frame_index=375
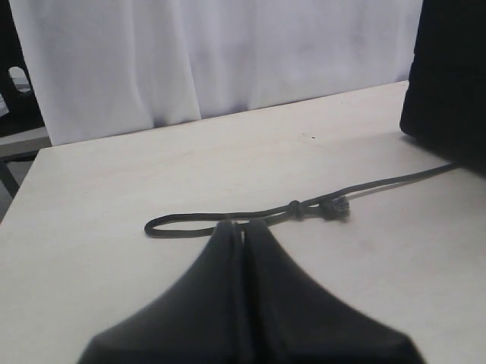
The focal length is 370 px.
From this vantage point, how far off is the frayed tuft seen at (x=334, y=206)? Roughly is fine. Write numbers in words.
forty-one centimetres
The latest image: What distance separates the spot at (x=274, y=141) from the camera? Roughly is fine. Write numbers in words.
fifty-seven centimetres
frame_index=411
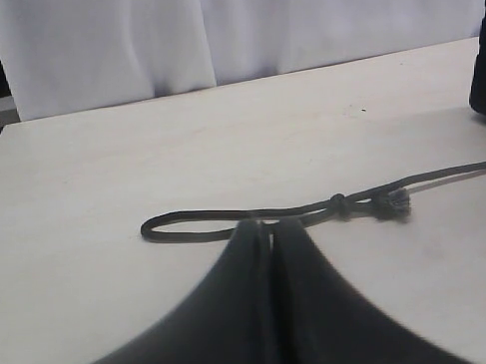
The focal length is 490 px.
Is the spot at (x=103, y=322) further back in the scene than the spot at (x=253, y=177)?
no
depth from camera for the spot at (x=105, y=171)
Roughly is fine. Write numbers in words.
fifty-two centimetres
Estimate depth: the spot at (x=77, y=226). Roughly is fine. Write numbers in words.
forty-four centimetres
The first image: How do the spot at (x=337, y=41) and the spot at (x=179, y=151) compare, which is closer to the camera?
the spot at (x=179, y=151)
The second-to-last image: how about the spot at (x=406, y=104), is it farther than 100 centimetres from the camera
no
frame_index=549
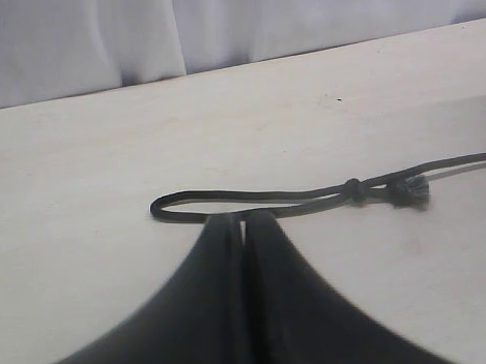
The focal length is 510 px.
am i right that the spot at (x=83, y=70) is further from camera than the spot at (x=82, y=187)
yes
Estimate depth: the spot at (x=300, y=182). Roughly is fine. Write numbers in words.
forty-four centimetres
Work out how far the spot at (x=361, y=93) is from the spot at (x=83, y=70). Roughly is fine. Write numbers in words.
thirty-three centimetres
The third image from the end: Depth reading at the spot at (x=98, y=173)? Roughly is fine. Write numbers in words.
fifty-three centimetres
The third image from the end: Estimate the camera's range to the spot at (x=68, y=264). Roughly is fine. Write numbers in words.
thirty-eight centimetres
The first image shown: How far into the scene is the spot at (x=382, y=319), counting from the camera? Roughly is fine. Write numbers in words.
thirty centimetres
